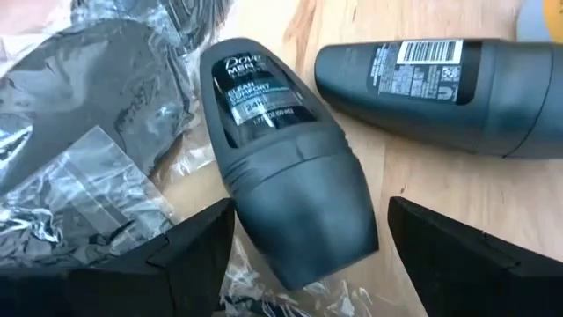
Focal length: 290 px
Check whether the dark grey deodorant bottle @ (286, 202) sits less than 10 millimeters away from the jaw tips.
No.
